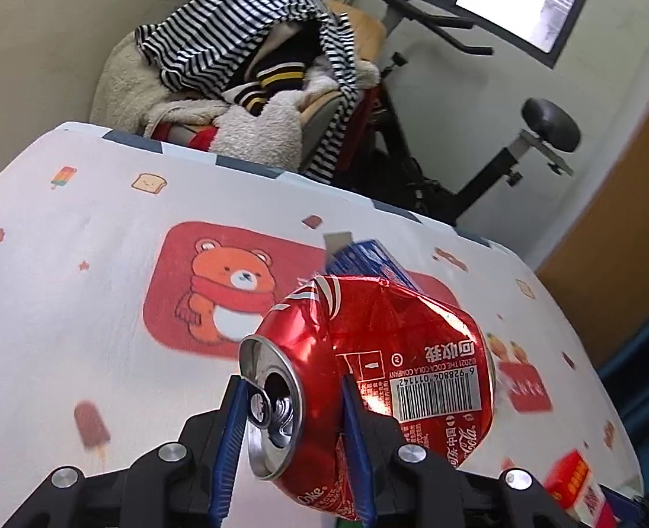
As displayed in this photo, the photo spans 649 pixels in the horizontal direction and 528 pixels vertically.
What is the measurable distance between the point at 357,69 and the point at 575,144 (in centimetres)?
67.6

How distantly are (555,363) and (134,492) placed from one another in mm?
591

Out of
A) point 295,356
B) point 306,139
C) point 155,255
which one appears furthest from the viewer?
point 306,139

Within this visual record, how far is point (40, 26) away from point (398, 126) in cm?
109.4

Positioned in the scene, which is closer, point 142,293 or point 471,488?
point 471,488

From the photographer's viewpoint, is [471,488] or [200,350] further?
[200,350]

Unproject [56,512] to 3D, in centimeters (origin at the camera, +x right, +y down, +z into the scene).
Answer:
(-5.1, 4.7, 4.3)

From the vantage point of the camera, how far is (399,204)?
1.06 metres

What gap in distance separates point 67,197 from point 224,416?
0.38 m

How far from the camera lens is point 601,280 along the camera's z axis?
63.9 centimetres

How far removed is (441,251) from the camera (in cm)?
57.6

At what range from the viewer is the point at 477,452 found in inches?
11.87

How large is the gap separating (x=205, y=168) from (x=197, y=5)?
0.54 meters

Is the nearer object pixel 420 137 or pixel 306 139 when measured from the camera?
pixel 306 139

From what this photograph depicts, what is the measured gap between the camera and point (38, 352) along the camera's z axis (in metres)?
0.21

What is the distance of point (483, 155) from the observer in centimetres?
122.2

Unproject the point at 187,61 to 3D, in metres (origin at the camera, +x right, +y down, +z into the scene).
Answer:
(-0.294, -0.463, 0.689)

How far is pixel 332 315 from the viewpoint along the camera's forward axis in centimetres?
12.8

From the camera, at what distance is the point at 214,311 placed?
0.31 meters

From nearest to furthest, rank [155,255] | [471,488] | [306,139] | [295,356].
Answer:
1. [471,488]
2. [295,356]
3. [155,255]
4. [306,139]

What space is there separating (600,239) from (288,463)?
2.673 feet

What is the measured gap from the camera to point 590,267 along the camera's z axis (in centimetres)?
65.3

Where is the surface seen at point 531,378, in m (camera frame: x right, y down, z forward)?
(0.287, 0.148, 0.422)
